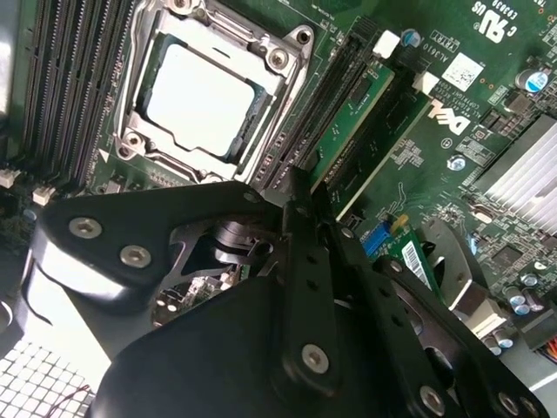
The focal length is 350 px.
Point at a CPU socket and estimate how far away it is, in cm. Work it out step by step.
Pixel: (204, 92)
Edge pixels: (128, 72), (287, 113)
Size in the image = sqrt((287 - 128)^2 + (113 - 72)^2) = 164 px
True size: about 7.7 cm
Distance from the camera = focal length * true size / size in the image = 350 * 7.7 / 164 = 16.4 cm
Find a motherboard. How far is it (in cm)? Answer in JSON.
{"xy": [452, 149], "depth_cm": 16.5}
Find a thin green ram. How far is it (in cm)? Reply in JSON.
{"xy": [353, 108], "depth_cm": 15.0}
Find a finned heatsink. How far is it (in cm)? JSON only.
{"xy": [526, 178], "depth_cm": 15.4}
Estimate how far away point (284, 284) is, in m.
0.08
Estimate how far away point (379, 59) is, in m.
0.14
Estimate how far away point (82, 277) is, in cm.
6.8
